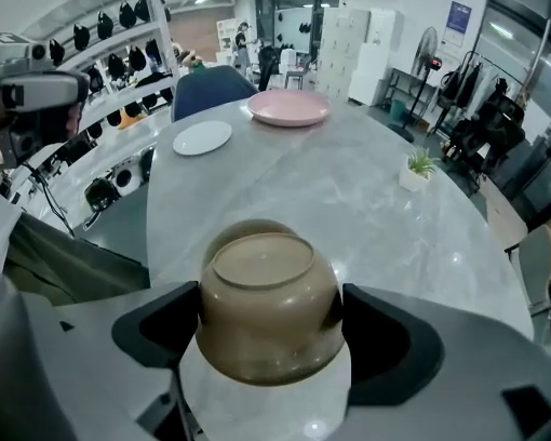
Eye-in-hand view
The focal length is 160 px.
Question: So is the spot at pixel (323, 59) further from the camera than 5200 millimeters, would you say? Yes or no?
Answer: No

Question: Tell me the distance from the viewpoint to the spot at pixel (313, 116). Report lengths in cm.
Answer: Around 39.6 centimeters

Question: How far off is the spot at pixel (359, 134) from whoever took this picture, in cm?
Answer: Around 38.0 centimeters

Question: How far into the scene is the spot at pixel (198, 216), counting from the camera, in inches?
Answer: Around 9.9 inches

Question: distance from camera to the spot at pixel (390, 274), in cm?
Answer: Around 20.7 centimeters

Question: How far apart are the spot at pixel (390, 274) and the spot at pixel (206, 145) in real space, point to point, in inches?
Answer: Around 17.3 inches

